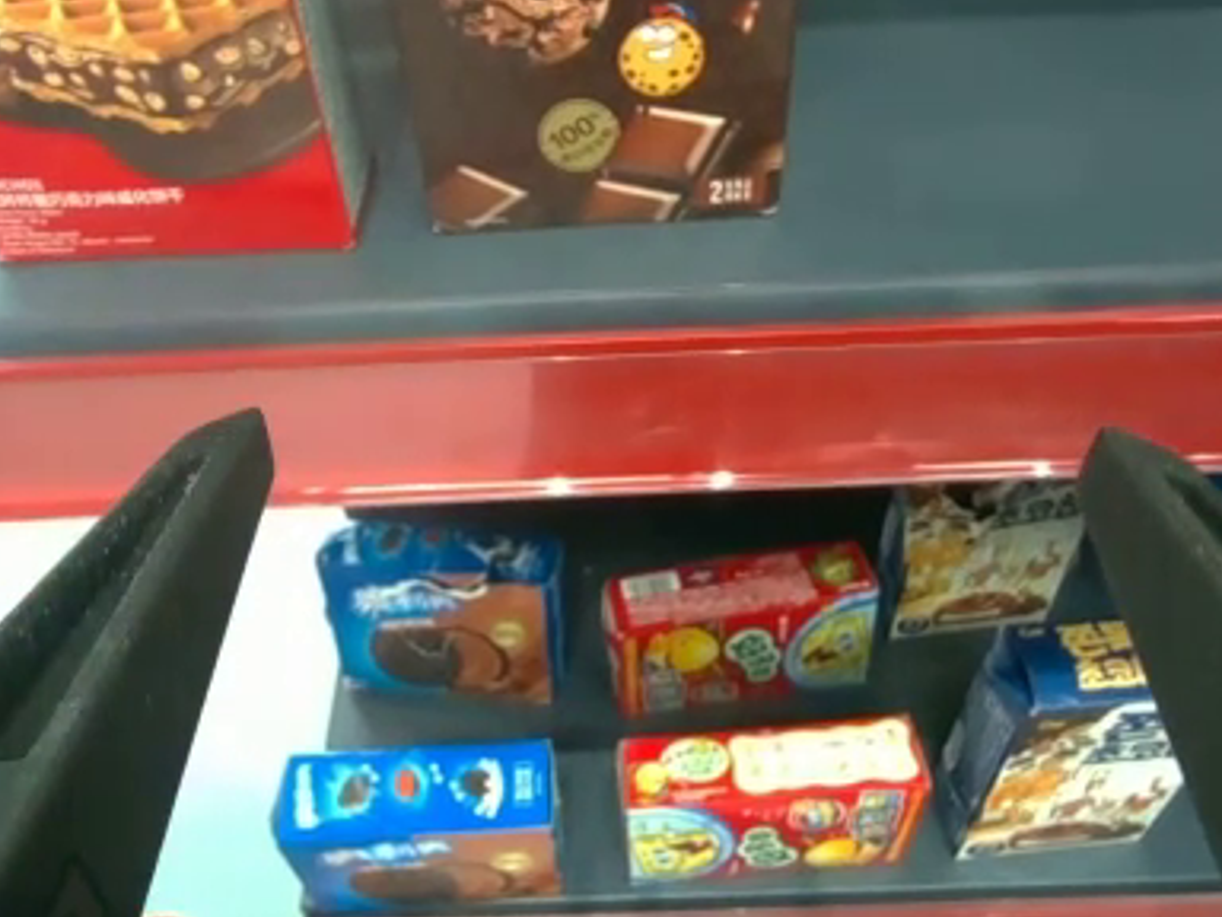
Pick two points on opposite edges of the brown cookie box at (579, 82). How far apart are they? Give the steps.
True span ≈ 8.5 cm
Edges: (405, 82), (790, 82)
Span in the image = 790 - 405 = 385 px
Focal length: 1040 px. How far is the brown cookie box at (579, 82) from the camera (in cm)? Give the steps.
Distance = focal length · true span / span in the image = 1040 · 8.5 / 385 = 23.0 cm
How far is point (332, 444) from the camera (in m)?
0.247
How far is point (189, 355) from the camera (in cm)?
24.0
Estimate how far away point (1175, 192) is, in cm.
25.8
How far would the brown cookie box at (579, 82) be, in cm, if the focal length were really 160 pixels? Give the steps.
Distance = focal length · true span / span in the image = 160 · 8.5 / 385 = 3.5 cm
